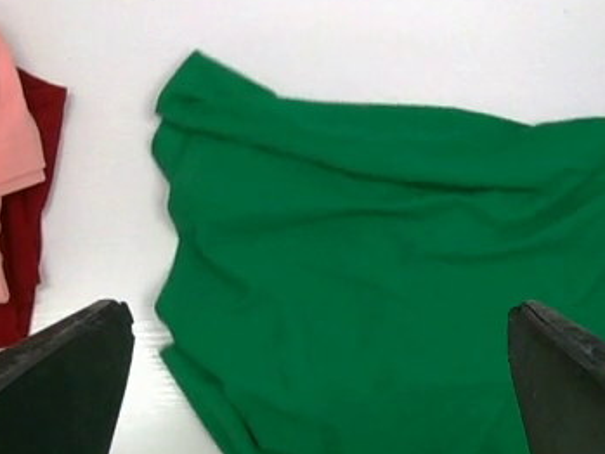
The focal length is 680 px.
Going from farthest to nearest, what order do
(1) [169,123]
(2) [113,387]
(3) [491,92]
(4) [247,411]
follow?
(3) [491,92] → (1) [169,123] → (4) [247,411] → (2) [113,387]

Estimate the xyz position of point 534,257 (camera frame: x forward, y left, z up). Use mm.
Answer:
(510, -178, -23)

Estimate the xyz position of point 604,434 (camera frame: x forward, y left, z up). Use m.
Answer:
(0.093, -0.043, -0.030)

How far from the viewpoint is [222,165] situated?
0.491m

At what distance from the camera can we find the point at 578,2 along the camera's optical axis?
1.909 feet

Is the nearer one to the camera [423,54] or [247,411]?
[247,411]

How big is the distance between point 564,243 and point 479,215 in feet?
0.235

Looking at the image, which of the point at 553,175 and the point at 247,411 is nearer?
the point at 247,411

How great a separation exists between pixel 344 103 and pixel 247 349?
0.202m

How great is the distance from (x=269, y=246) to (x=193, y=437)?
0.138m

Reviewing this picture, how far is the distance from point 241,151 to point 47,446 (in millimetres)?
396

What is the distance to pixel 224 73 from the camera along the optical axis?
1.662 feet

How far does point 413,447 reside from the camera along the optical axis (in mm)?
462

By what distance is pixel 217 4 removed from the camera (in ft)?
1.754

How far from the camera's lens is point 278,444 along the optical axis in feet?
1.465

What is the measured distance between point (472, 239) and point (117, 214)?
0.851 ft

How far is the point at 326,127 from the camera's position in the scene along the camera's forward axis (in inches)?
20.24

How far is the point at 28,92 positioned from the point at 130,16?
0.099 meters

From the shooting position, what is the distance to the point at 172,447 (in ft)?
1.478

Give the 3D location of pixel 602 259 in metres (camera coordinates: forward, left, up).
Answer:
(0.512, -0.233, -0.025)

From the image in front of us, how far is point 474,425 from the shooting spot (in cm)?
47.2

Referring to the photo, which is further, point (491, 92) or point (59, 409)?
point (491, 92)

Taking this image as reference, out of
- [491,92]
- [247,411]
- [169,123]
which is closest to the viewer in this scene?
[247,411]
